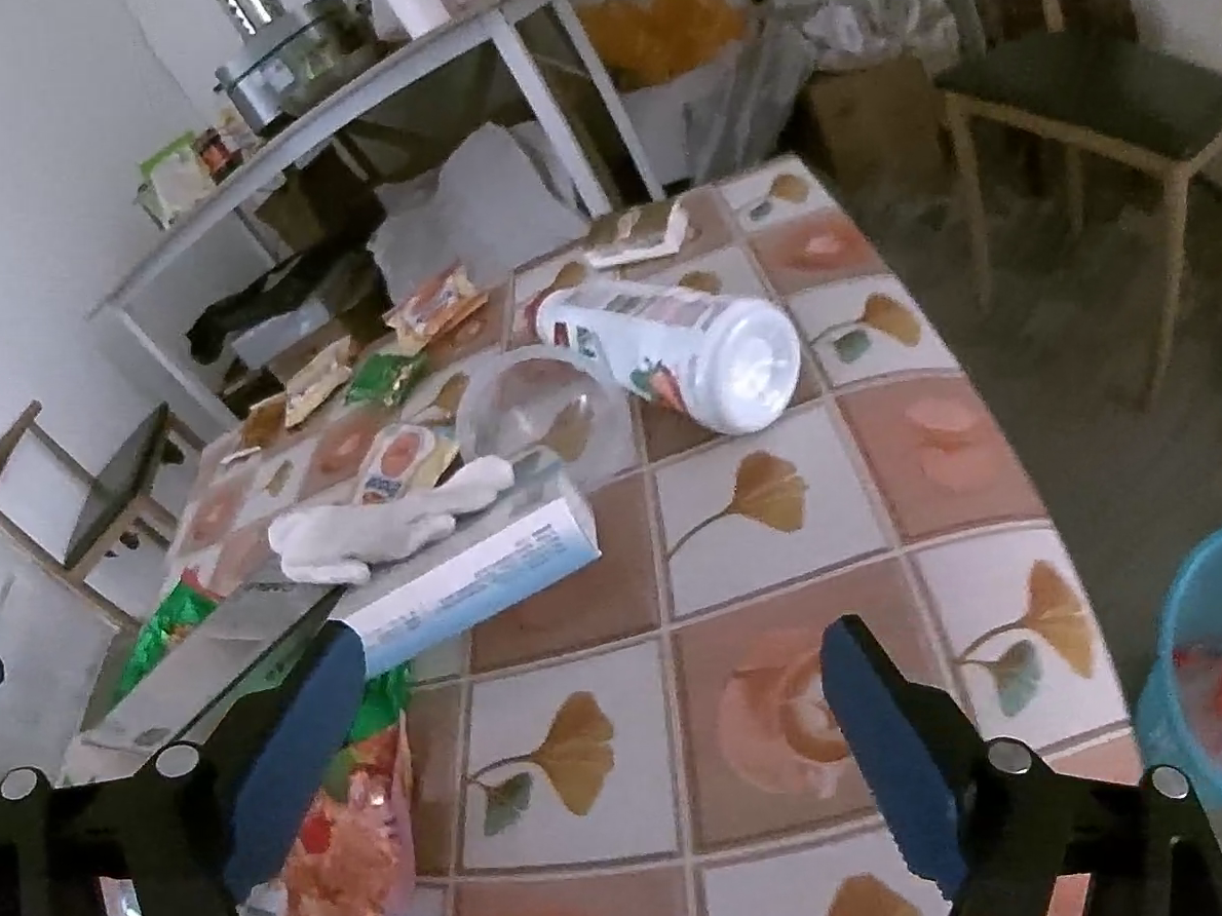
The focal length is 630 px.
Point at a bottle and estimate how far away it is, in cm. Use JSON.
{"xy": [674, 348], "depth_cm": 28.1}
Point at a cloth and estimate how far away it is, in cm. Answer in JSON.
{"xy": [787, 507], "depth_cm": 26.3}
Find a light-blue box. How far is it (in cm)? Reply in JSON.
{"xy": [479, 589], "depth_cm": 25.1}
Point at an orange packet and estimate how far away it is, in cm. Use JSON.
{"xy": [355, 877], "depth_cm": 17.9}
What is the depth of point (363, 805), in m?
0.199
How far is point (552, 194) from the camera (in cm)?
144.9
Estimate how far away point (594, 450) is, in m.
0.349
